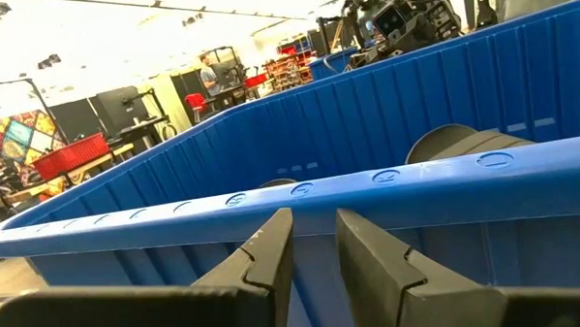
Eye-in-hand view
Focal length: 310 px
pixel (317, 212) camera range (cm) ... 13
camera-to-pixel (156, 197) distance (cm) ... 41
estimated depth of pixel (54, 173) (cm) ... 283
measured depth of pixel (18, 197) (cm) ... 267
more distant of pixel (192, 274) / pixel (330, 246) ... pixel (192, 274)
